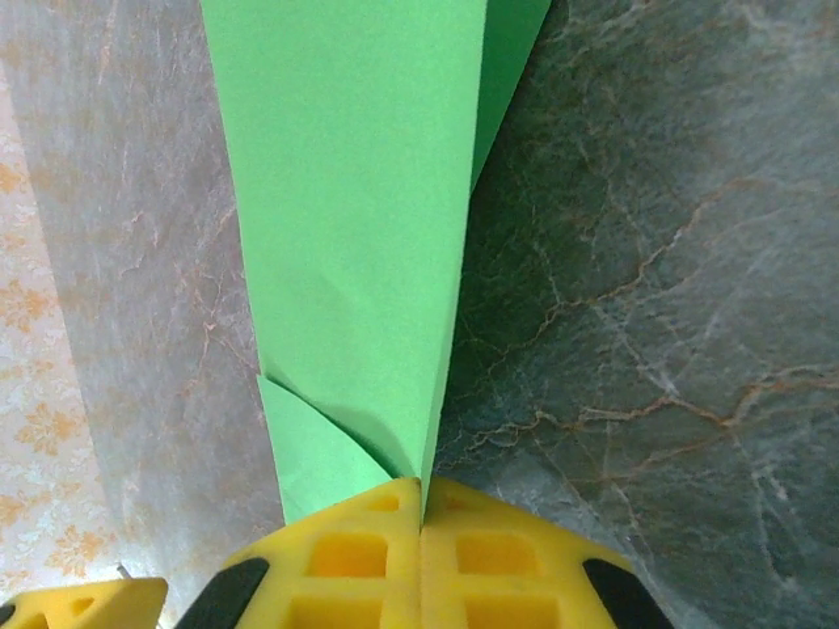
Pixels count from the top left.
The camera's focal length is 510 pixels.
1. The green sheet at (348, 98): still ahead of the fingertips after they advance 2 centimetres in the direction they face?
Yes
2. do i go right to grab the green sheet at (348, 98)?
No
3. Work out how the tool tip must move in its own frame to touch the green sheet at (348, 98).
Left by 1.6 centimetres / up by 6.6 centimetres / forward by 4.4 centimetres
